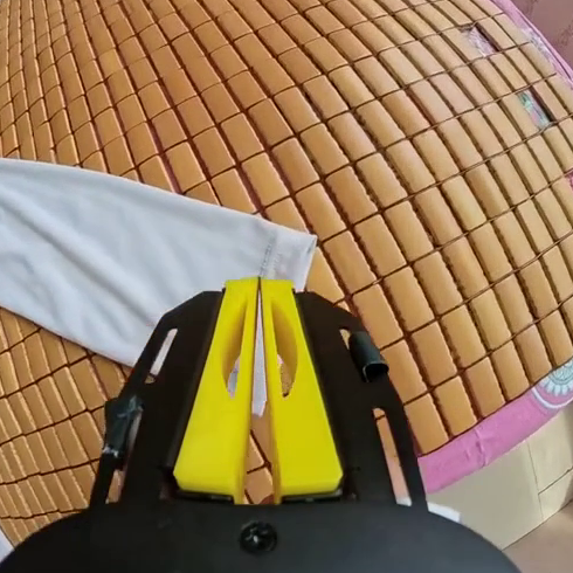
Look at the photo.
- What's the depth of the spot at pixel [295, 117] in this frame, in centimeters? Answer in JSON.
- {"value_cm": 22.8}
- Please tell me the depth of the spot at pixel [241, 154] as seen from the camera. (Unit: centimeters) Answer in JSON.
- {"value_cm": 22.8}
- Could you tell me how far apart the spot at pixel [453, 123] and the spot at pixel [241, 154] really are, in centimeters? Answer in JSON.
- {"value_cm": 16.5}
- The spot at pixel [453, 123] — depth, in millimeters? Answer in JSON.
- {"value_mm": 217}
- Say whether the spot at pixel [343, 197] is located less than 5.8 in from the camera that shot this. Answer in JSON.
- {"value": false}
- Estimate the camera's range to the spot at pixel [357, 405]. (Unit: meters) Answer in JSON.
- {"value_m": 0.073}
